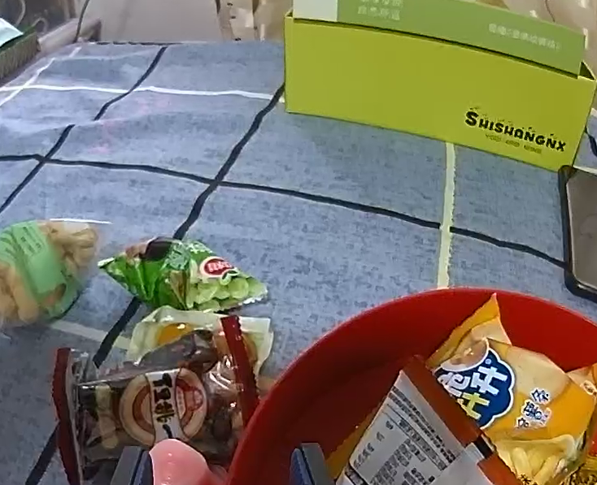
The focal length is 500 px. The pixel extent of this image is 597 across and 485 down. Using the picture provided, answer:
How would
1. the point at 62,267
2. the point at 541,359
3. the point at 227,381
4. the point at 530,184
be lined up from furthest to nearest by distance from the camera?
1. the point at 530,184
2. the point at 62,267
3. the point at 227,381
4. the point at 541,359

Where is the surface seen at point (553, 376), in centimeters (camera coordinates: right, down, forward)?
(10.1, 4.7, 17.2)

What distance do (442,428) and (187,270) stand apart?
16.0 cm

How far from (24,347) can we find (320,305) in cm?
17.3

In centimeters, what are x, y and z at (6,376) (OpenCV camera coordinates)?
(-16.1, 7.1, 23.6)

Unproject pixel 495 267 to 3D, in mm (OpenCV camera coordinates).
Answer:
(129, 12, 310)

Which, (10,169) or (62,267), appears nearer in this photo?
(62,267)

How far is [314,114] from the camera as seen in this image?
456 millimetres

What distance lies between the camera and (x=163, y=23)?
82.5cm

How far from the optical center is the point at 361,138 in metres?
0.42

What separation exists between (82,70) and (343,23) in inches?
13.51

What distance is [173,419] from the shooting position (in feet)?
0.67

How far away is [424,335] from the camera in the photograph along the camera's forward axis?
22.4 centimetres

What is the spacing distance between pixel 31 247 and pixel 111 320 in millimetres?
63

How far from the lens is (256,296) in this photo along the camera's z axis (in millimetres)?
268

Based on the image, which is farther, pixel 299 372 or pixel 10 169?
pixel 10 169

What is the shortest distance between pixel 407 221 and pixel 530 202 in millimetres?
114

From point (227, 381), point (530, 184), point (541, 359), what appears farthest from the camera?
point (530, 184)

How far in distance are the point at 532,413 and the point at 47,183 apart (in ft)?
1.24

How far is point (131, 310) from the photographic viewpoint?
0.28 metres

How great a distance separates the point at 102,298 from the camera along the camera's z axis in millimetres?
282

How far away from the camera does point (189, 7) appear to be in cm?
79.4
